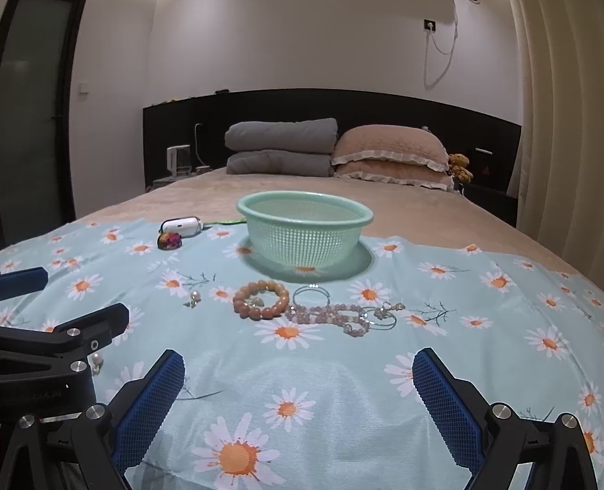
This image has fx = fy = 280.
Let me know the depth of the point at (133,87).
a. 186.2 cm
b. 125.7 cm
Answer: a.
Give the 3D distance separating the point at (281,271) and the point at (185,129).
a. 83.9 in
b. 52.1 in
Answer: a.
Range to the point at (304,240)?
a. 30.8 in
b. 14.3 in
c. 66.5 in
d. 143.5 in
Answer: b.
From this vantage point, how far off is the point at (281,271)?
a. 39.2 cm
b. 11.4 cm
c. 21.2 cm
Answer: a.
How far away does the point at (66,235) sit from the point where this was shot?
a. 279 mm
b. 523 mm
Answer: b.
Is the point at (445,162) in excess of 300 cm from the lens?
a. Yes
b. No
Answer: b.
